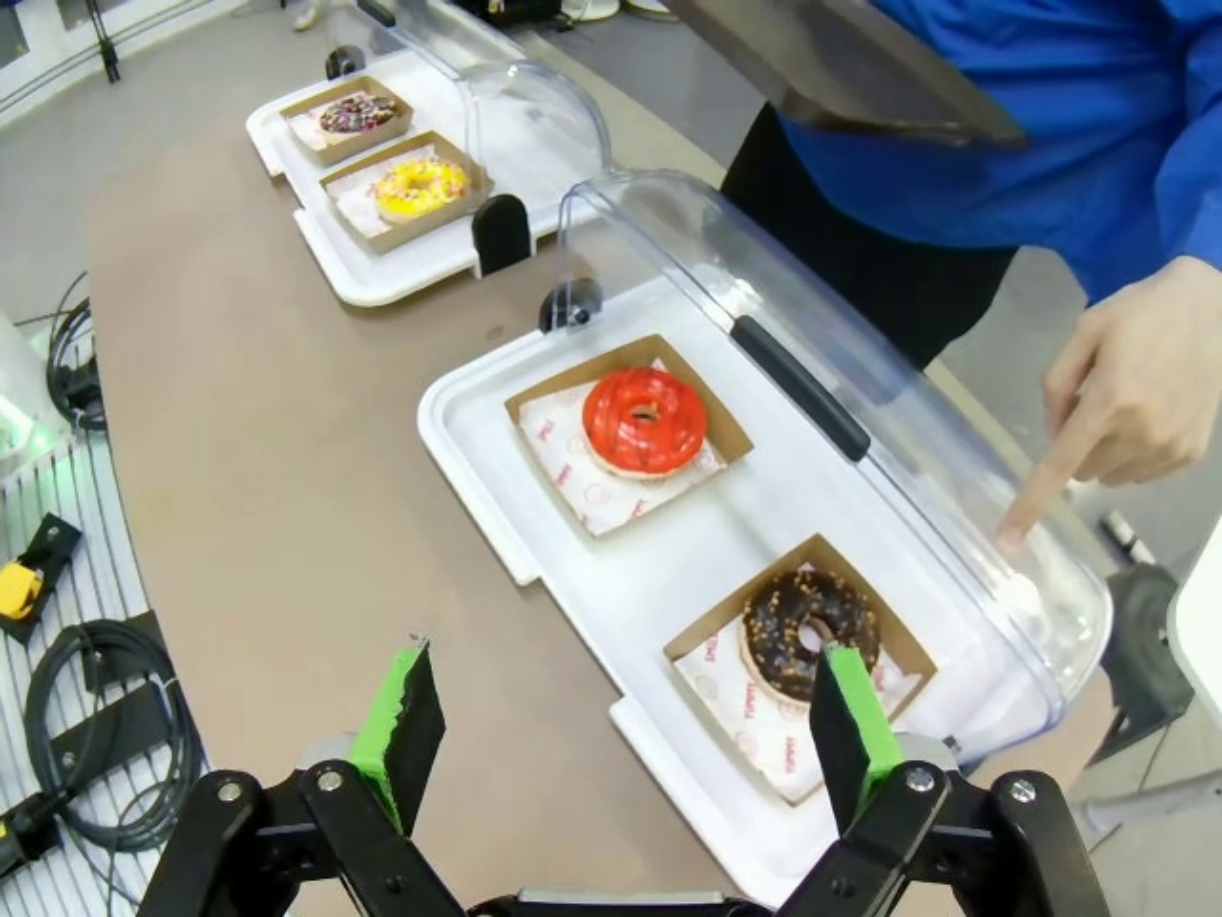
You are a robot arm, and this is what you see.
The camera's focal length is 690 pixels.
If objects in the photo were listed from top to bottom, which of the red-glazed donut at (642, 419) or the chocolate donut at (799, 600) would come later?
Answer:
The chocolate donut
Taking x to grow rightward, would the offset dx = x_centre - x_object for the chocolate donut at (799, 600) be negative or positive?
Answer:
Negative
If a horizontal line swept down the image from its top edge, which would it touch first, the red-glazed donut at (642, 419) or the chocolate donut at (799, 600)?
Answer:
The red-glazed donut
